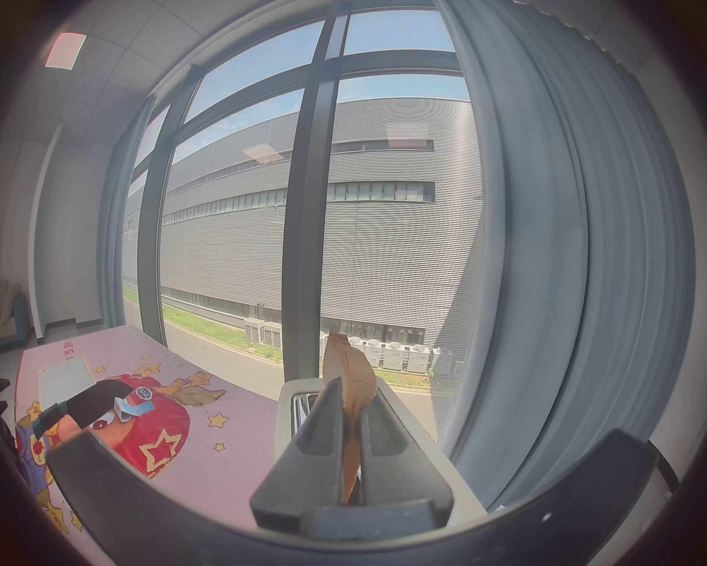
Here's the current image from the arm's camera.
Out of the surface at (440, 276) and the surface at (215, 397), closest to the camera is the surface at (215, 397).
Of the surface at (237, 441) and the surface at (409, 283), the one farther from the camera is the surface at (409, 283).
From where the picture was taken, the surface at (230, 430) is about 24 cm away.
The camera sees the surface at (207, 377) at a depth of 36 cm.
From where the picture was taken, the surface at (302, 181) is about 52 cm away.
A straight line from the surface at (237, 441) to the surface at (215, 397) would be 14 cm long.
